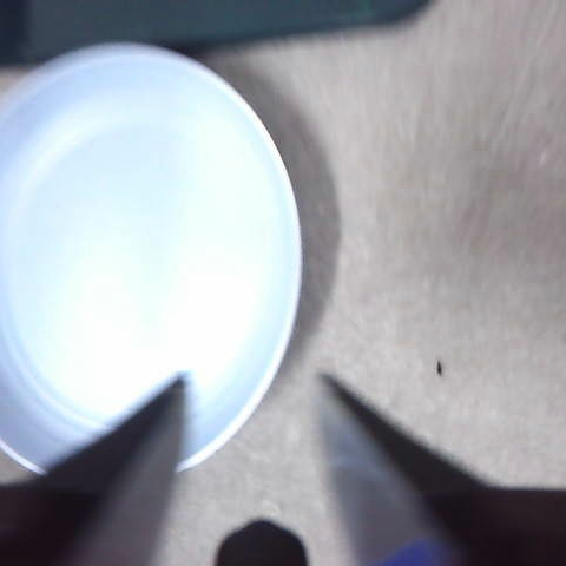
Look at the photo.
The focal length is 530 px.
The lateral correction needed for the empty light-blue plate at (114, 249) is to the left.
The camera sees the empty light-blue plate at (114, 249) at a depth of 265 millimetres.
